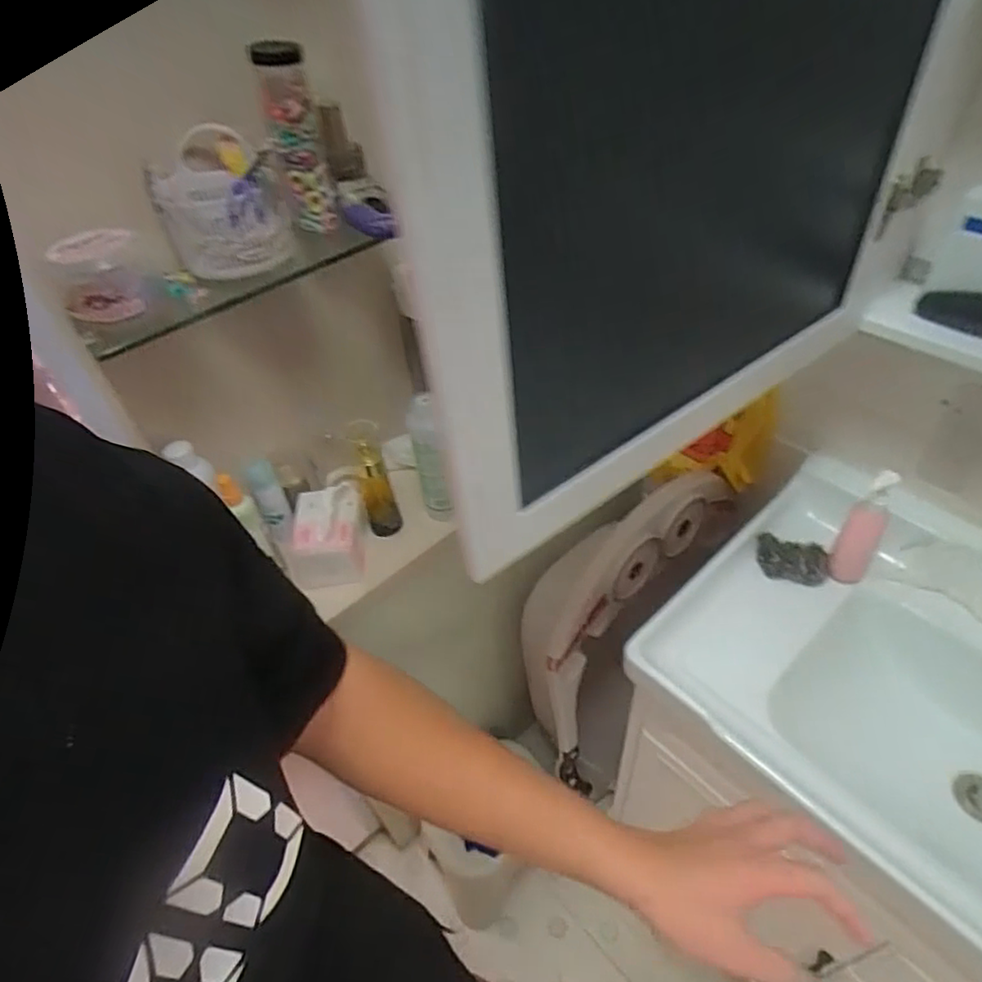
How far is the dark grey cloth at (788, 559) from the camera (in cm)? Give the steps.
Edge pixels: (755, 552), (829, 569)
Actual size ≈ 10.9 cm
Size in pixels = sqrt((829 - 755)^2 + (569 - 552)^2) = 76 px
Focal length ≈ 620 px
Distance from the camera = focal length * actual size / size in pixels = 620 * 10.9 / 76 = 88.9 cm
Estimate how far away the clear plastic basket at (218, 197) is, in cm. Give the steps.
Edge pixels: (188, 131), (258, 275)
Actual size ≈ 16.6 cm
Size in pixels = sqrt((258 - 188)^2 + (275 - 131)^2) = 160 px
Distance from the camera = focal length * actual size / size in pixels = 620 * 16.6 / 160 = 64.3 cm
